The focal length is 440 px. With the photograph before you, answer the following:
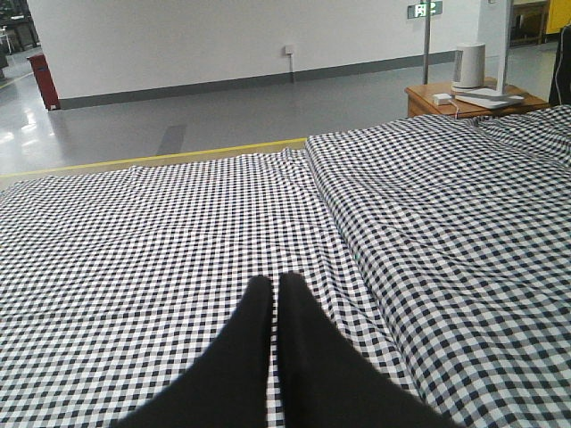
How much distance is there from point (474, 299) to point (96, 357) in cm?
59.7

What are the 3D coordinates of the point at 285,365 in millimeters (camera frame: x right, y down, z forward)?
(2, 34, 89)

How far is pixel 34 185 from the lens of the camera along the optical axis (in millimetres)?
1492

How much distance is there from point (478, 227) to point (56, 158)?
3.28m

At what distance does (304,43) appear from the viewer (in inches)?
185.09

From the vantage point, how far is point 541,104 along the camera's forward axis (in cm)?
164.2

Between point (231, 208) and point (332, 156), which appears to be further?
point (332, 156)

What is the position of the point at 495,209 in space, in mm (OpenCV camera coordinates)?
(416, 28, 845)

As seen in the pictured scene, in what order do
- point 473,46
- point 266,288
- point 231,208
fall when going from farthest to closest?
point 473,46, point 231,208, point 266,288

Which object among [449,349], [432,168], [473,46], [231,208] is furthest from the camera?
[473,46]

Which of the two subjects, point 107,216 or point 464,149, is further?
point 107,216

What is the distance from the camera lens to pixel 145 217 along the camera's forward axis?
3.826 feet

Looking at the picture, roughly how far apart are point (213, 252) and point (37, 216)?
61.7 cm

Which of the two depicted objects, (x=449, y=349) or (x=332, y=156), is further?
(x=332, y=156)

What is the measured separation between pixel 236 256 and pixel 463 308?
47.7cm

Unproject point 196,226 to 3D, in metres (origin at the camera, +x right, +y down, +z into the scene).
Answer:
(-0.197, 0.080, 1.088)

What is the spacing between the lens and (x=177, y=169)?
1.46 m

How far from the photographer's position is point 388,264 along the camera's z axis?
2.484 feet

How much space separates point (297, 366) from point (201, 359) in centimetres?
2.2

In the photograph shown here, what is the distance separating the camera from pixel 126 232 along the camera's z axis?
1.10m

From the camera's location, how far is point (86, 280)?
936 millimetres

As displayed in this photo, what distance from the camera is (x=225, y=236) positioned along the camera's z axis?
102.8 centimetres

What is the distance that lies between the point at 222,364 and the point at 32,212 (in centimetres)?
138.5
